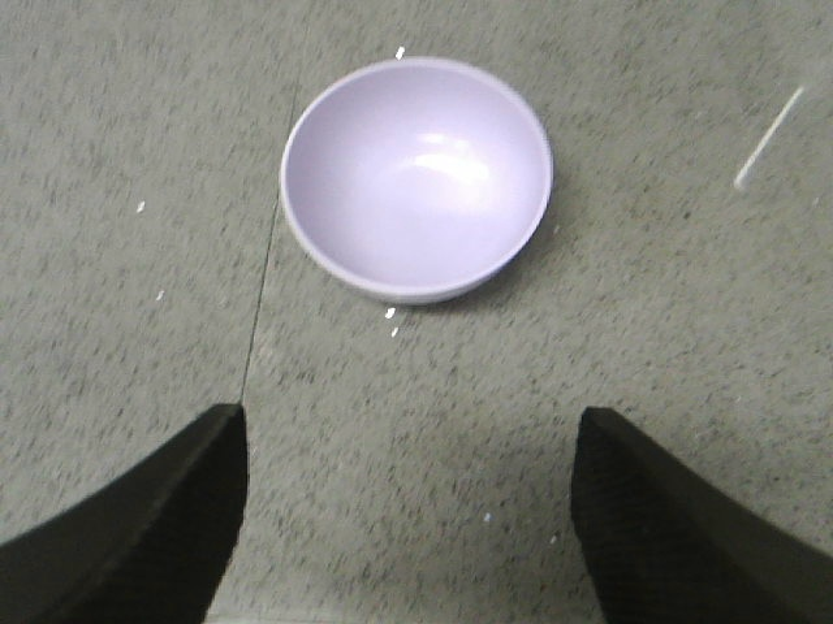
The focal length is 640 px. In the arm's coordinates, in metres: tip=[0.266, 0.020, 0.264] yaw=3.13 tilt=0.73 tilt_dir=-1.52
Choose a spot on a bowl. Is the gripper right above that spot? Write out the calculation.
Bowl: at (418, 163)
Spot straight below the gripper: (425, 501)
Offset right in the image ≈ -0.006 m
Offset up in the image ≈ 0.185 m
Image right, in the arm's axes = (cos(yaw), sin(yaw)) = (cos(3.13), sin(3.13)) = (-1.000, 0.012)
Image up, in the arm's axes = (-sin(yaw), cos(yaw)) = (-0.012, -1.000)
Move = offset right * image right + offset up * image up = -0.006 * (-1.000, 0.012) + 0.185 * (-0.012, -1.000) = (0.004, -0.185) m
Goal = tip + move = (0.266, 0.020) + (0.004, -0.185) = (0.270, -0.165) m
Length of the move = sqrt(0.004^2 + (-0.185)^2) = 0.185 m
Lined up (within 0.02 m)? 0.185 >= 0.02, so no
